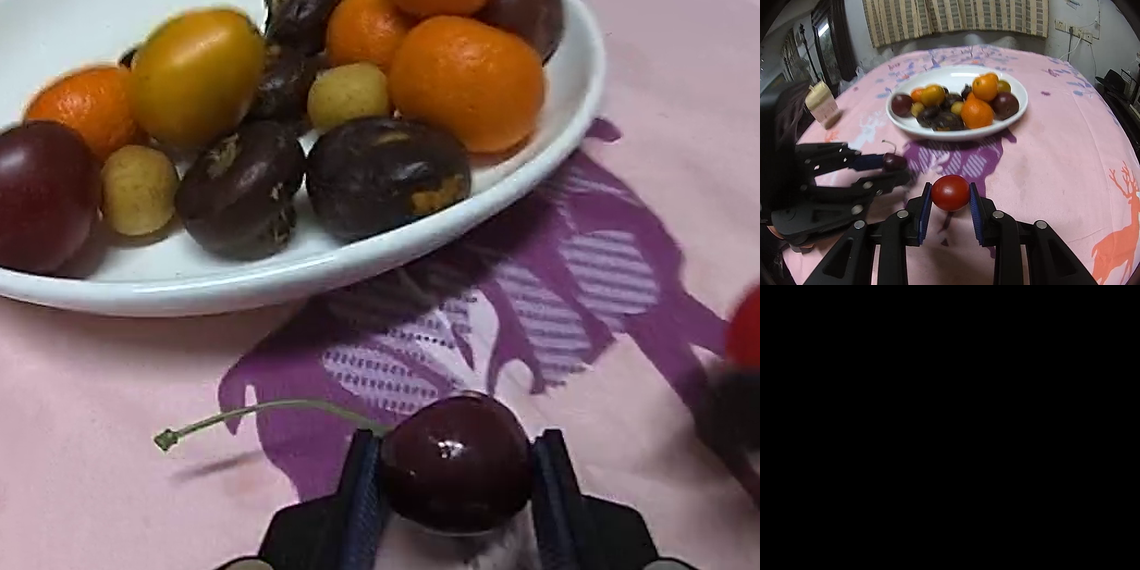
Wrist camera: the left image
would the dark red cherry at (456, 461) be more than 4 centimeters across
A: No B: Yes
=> A
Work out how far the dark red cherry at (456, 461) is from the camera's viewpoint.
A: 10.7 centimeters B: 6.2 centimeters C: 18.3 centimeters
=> A
